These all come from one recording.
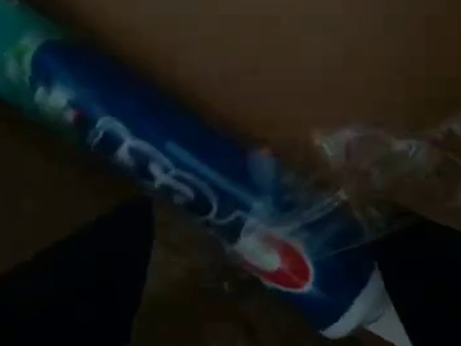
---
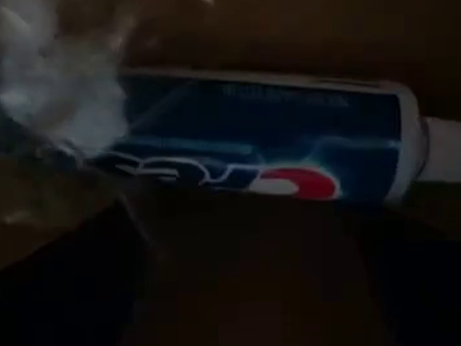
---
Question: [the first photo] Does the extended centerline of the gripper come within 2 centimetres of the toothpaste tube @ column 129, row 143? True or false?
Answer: false

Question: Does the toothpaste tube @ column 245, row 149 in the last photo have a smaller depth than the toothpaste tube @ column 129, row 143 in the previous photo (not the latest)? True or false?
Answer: true

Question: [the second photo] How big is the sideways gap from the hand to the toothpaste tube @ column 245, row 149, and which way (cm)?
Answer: left: 0.6 centimetres

